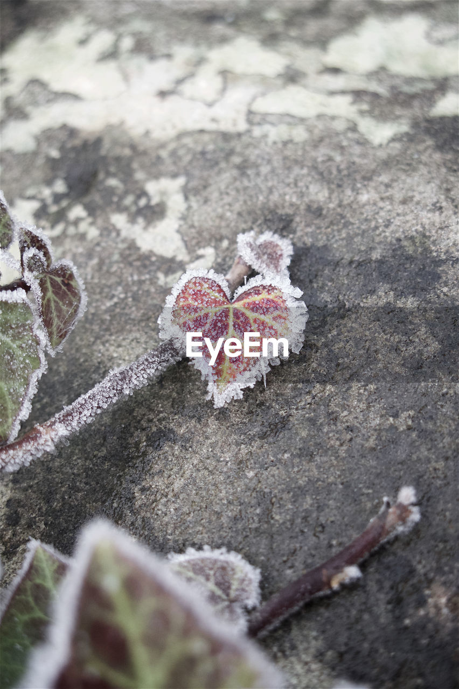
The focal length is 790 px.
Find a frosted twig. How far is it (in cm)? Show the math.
Location: (338, 564)
Edge pixels: (249, 634), (415, 501)
Span in the image = √((415 - 249)² + (634 - 501)²) = 213 px
Real span ≈ 4.0 cm
Distance = focal length × real span / span in the image = 790 × 4.0 / 213 = 14.8 cm
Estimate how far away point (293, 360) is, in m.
0.19
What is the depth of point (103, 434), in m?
0.19
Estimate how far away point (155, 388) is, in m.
0.19
